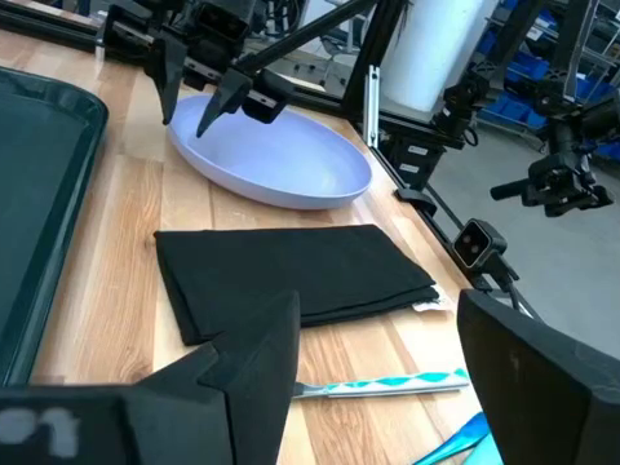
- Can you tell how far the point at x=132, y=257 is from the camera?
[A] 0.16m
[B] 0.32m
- B
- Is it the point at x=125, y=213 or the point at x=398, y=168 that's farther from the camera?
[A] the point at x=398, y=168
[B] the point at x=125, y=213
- A
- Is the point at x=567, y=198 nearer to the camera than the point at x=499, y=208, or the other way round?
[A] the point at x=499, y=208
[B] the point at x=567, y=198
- B
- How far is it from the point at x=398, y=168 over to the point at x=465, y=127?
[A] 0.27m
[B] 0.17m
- B
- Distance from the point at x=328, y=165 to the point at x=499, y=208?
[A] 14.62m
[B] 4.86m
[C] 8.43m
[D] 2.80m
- D
